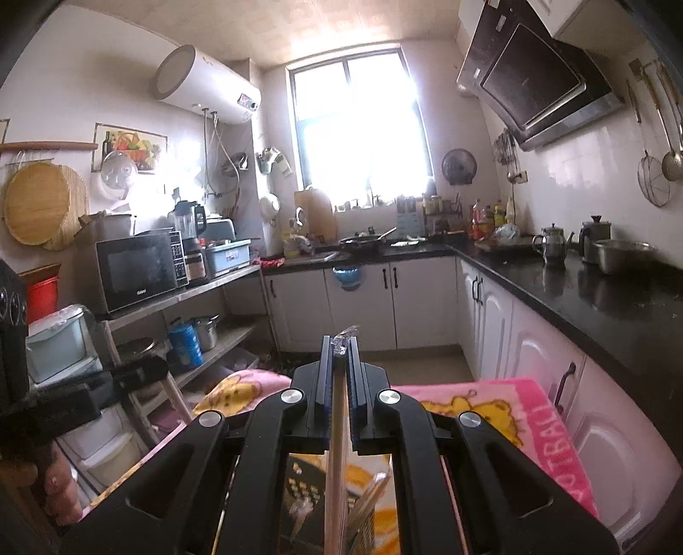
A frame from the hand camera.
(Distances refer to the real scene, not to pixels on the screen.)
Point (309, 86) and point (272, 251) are 1.7 metres apart.
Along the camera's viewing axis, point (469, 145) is 1.7 metres out.
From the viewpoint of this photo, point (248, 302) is 1.8 metres away.
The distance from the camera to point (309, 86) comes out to 2.0 metres.
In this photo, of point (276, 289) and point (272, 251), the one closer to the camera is point (276, 289).
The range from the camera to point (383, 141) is 2.0 metres.
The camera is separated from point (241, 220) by 1.9 metres.
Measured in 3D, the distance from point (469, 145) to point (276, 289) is 1.9 metres.
